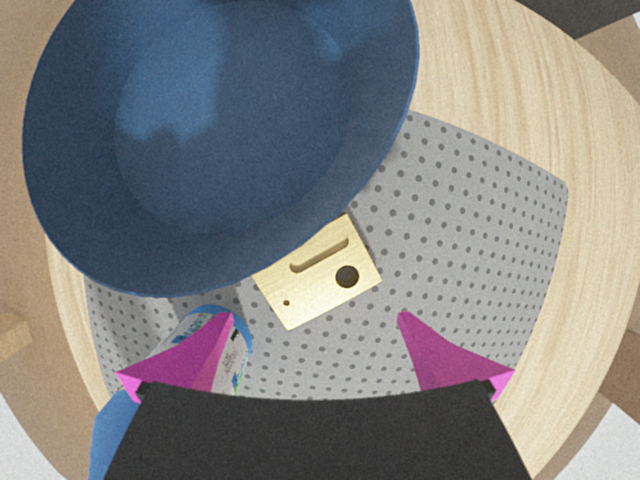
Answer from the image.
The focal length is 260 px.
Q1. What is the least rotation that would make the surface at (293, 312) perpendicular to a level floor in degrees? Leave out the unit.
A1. 90

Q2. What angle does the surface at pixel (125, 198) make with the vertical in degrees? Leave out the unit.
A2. 12

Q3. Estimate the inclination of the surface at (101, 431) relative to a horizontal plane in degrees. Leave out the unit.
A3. 66

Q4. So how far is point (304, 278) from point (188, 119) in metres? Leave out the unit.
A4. 0.13

